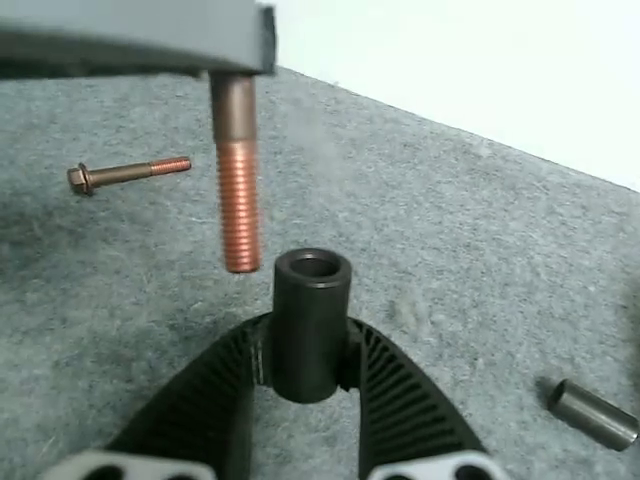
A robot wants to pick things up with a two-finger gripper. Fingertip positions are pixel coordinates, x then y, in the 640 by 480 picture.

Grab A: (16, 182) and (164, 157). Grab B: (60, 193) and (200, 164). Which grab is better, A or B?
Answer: B

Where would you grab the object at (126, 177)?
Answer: [[111, 157], [142, 197]]

